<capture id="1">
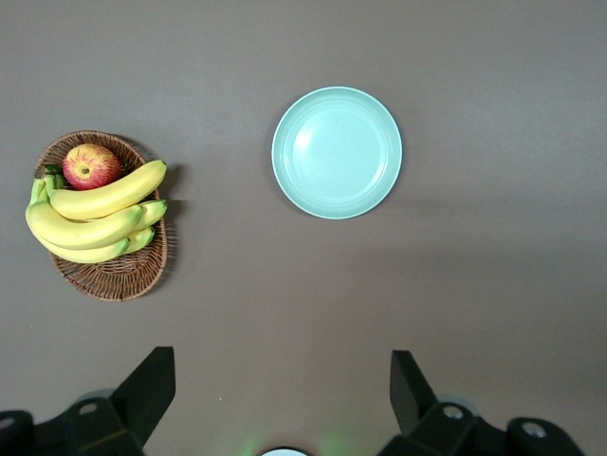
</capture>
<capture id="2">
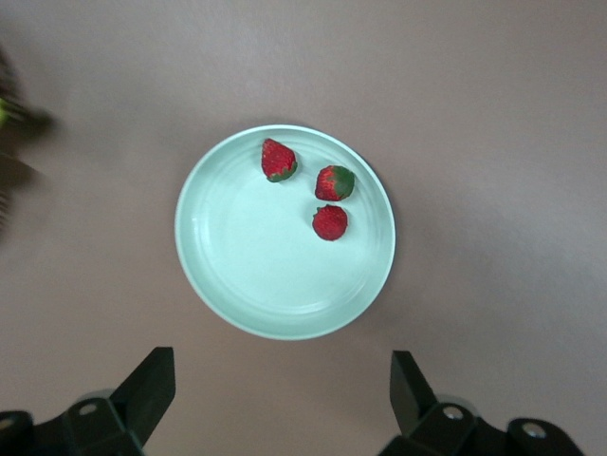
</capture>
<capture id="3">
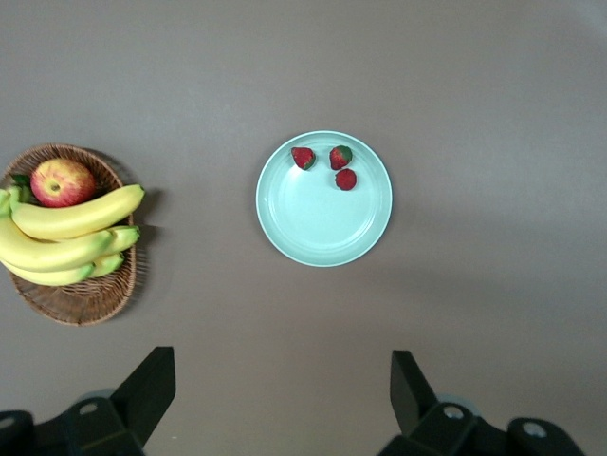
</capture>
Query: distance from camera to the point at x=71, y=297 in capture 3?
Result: In camera coordinates, the point at x=71, y=297 in capture 3 has a depth of 58.8 centimeters.
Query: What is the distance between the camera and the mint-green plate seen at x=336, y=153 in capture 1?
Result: The range from the camera to the mint-green plate seen at x=336, y=153 in capture 1 is 57.8 centimeters.
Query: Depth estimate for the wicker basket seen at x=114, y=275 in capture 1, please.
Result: The wicker basket seen at x=114, y=275 in capture 1 lies at roughly 63.0 centimeters from the camera.
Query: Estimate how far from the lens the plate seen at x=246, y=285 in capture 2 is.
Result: By my estimate, the plate seen at x=246, y=285 in capture 2 is 36.5 centimeters from the camera.
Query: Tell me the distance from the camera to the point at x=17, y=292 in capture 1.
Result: Looking through the camera, the point at x=17, y=292 in capture 1 is about 65.8 centimeters away.
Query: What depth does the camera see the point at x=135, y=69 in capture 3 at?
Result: Measured from the camera, the point at x=135, y=69 in capture 3 is 53.4 centimeters away.
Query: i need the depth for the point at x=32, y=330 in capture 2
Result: The point at x=32, y=330 in capture 2 sits 41.8 centimeters from the camera.
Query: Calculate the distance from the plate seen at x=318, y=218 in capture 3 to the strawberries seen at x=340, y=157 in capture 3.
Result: The segment joining the plate seen at x=318, y=218 in capture 3 and the strawberries seen at x=340, y=157 in capture 3 has a length of 10.1 centimeters.
